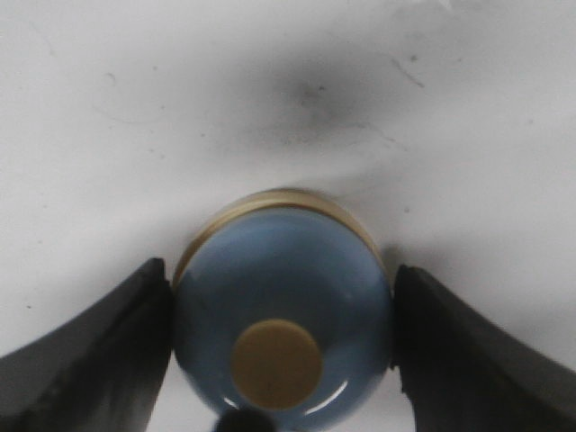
Please tell me the depth of the point at (137, 391) as seen from the camera.
It's about 92 mm away.
In three-dimensional space, how far apart are the point at (137, 391) and the point at (234, 47)?
I'd say 91 mm.
Compared with the point at (479, 217), is the point at (300, 311) farther from the camera?
no
How far is the point at (234, 47) from where the picture was taken?
Somewhere near 127 mm.
Looking at this photo, is the point at (244, 383) farther from the camera than the point at (211, 38)?
no
